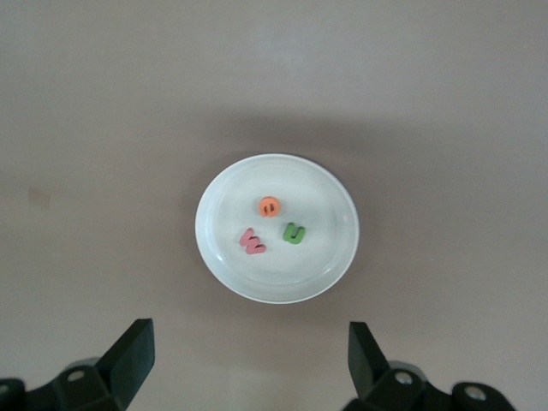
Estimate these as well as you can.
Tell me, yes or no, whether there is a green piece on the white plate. Yes, there is a green piece on the plate.
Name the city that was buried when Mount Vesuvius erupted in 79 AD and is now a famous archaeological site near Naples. The city was Pompeii.
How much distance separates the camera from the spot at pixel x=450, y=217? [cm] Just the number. 40.4
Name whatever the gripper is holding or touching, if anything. The gripper isn't holding or touching anything.
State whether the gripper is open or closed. The gripper is open.
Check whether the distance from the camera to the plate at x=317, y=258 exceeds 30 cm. yes
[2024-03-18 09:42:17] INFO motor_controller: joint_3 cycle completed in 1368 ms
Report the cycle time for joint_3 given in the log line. The joint_3 cycle time was 1368 ms.
